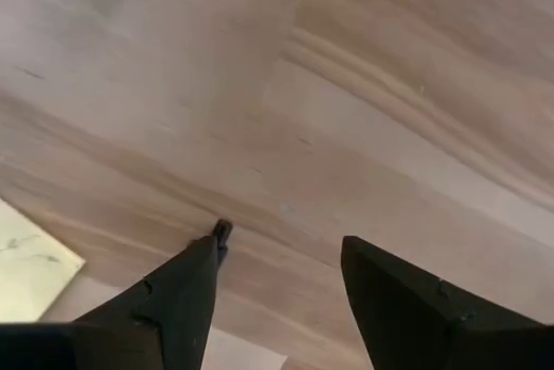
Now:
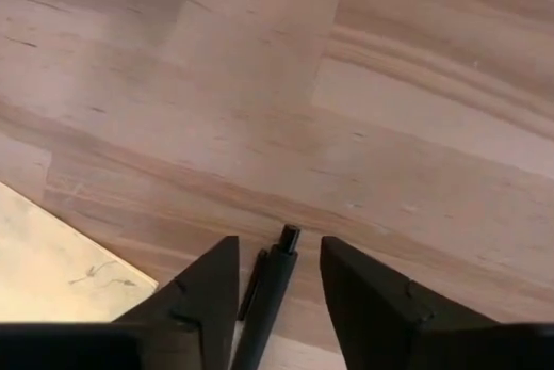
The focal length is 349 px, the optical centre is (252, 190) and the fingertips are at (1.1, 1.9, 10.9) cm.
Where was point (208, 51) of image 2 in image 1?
[159, 31]
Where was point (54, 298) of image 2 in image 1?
out of view
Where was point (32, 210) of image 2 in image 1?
out of view
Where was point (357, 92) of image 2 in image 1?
[307, 98]
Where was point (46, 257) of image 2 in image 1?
out of view
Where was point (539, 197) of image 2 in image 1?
[464, 229]
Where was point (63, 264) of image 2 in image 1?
out of view
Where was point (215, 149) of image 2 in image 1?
[156, 135]
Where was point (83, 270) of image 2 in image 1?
[4, 240]
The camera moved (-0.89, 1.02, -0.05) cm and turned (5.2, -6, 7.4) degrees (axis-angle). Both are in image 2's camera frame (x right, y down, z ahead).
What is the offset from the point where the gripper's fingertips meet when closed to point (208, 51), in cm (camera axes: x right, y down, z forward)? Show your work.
Same point in image 1: (159, 31)
Lens distortion: small
Without the rotation = (159, 31) rotated by (-5.2, 6, -7.4) degrees = (183, 81)
Disparity in y = 81 - 51 = 30 px
Pixels from centre = 81 - 190 = -109 px
Depth = (focal length · move down - pixels from centre · move ahead) / disparity = (349 · 1.02 - (-109) · (-0.05)) / 30 = (355.98 - 5.45) / 30 = 350.53 / 30 = 11.7 cm
Right of the camera = (x - centre x) · depth / focal length = (208 - 252) · 11.7 / 349 = -1.5 cm
Down from the camera = (y - centre y) · depth / focal length = (51 - 190) · 11.7 / 349 = -4.7 cm
From the fingertips = (right, down, depth) - fingertips = (-1.5, -4.7, 11.7) - (1.1, 1.9, 10.9) = (-2.6, -6.6, 0.8) cm
Between the fingers? no
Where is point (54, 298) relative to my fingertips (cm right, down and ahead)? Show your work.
Same point in image 1: out of view, so can't triangulate
Estimated depth ≈ 13.2 cm
Right of the camera = (x - centre x) · depth / focal length = (54 - 252) · 13.2 / 349 = -7.5 cm
Down from the camera = (y - centre y) · depth / focal length = (298 - 190) · 13.2 / 349 = 4.1 cm
From the fingertips = (right, down, depth) - fingertips = (-7.5, 4.1, 13.2) - (1.1, 1.9, 10.9) = (-8.6, 2.2, 2.3) cm
Between the fingers? no
